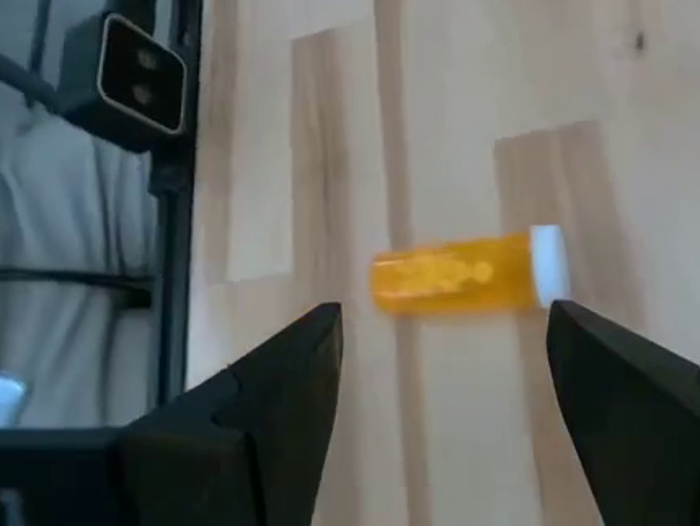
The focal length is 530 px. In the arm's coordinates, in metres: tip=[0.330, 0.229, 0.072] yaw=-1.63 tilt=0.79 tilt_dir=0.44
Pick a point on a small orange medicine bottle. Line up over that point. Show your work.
Small orange medicine bottle: at (490, 273)
Where the gripper would land: (530, 354)
Gap right in the image ≈ -0.009 m
Gap up in the image ≈ 0.026 m
Image right, in the arm's axes = (cos(yaw), sin(yaw)) = (cos(-1.63), sin(-1.63)) = (-0.059, -0.998)
Image up, in the arm's axes = (-sin(yaw), cos(yaw)) = (0.998, -0.059)
Move = gap right * image right + gap up * image up = -0.009 * (-0.059, -0.998) + 0.026 * (0.998, -0.059) = (0.026, 0.007) m
Target = tip + move = (0.330, 0.229) + (0.026, 0.007) = (0.356, 0.236) m
Distance to move = sqrt(0.026^2 + 0.007^2) = 0.027 m
Lined up to begin with (within 0.02 m)? 0.027 >= 0.02, so no
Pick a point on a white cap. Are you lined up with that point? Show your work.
White cap: at (547, 234)
Where the gripper would land: (530, 354)
Gap right in the image ≈ 0.012 m
Gap up in the image ≈ 0.037 m
Image right, in the arm's axes = (cos(yaw), sin(yaw)) = (cos(-1.63), sin(-1.63)) = (-0.059, -0.998)
Image up, in the arm's axes = (-sin(yaw), cos(yaw)) = (0.998, -0.059)
Move = gap right * image right + gap up * image up = 0.012 * (-0.059, -0.998) + 0.037 * (0.998, -0.059) = (0.036, -0.014) m
Target = tip + move = (0.330, 0.229) + (0.036, -0.014) = (0.366, 0.215) m
Distance to move = sqrt(0.036^2 + (-0.014)^2) = 0.039 m
Lined up (within 0.02 m)? 0.039 >= 0.02, so no
